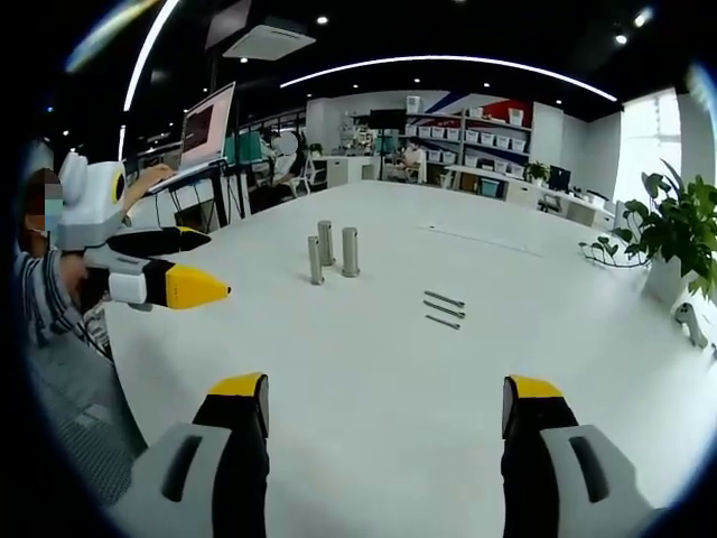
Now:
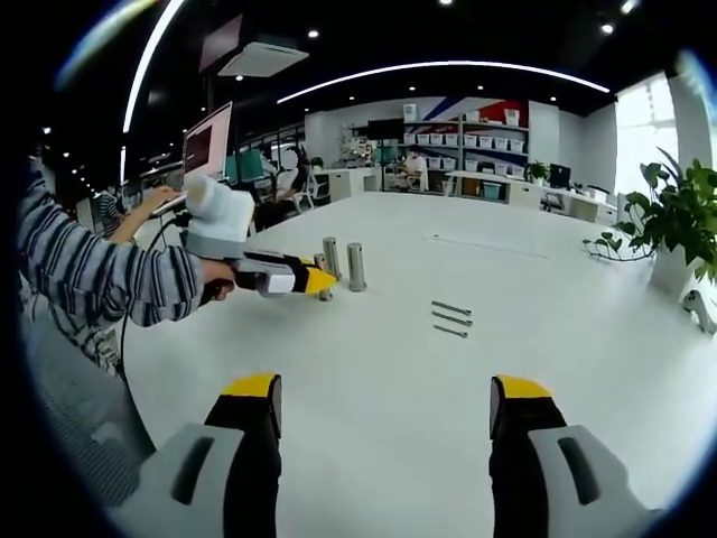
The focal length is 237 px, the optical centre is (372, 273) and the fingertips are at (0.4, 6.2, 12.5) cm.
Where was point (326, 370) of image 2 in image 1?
[315, 355]
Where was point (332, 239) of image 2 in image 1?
[327, 222]
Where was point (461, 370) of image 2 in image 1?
[453, 362]
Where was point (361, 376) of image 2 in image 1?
[350, 362]
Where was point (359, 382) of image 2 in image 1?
[348, 369]
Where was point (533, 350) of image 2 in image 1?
[526, 347]
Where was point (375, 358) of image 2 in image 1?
[366, 345]
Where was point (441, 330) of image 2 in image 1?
[433, 320]
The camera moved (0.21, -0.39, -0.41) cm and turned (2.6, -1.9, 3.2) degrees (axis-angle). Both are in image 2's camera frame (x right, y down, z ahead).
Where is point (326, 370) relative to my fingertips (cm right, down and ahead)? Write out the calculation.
In image 1: (315, 355)
Lens distortion: small
Without the rotation = (315, 355) rotated by (-2.6, 1.9, -3.2) degrees = (327, 369)
Parallax in x = 327 - 326 = 1 px, too small to triangulate
Depth ≈ 20.3 cm
Right of the camera ≈ -4.3 cm
Down from the camera ≈ 8.9 cm
From the fingertips = (right, down, depth) - fingertips = (-4.3, 8.9, 20.3) - (0.4, 6.2, 12.5) = (-4.7, 2.7, 7.8) cm
Between the fingers? no
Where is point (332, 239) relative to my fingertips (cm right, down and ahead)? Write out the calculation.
In image 1: (327, 222)
Lens distortion: small
Without the rotation = (327, 222) rotated by (-2.6, 1.9, -3.2) degrees = (333, 236)
Parallax in y = 236 - 239 = -3 px, too small to triangulate
Depth ≈ 33.4 cm
Right of the camera ≈ -5.8 cm
Down from the camera ≈ -4.9 cm
From the fingertips = (right, down, depth) - fingertips = (-5.8, -4.9, 33.4) - (0.4, 6.2, 12.5) = (-6.2, -11.1, 20.9) cm
Between the fingers? no
